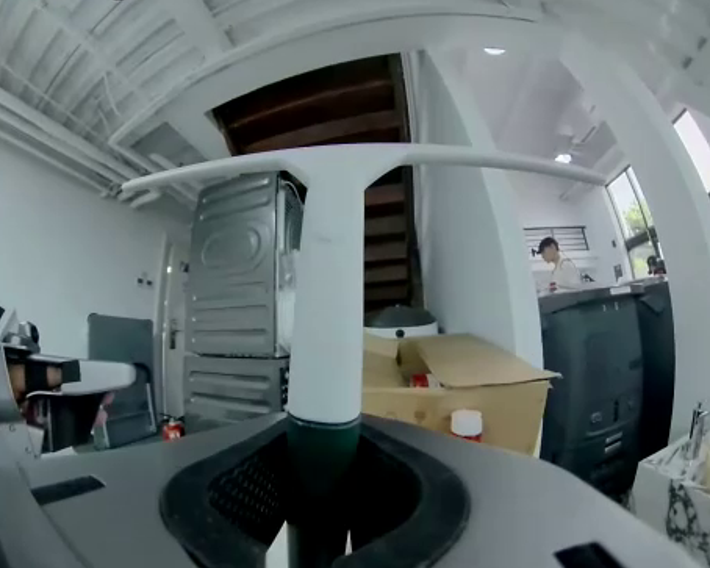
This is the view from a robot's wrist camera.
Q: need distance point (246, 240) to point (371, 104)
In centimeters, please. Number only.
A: 124
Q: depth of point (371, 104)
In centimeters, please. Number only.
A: 136
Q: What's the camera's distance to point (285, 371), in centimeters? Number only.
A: 82
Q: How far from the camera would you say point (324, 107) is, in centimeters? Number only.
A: 134
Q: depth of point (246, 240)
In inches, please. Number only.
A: 36
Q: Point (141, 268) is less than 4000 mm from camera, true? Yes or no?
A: Yes
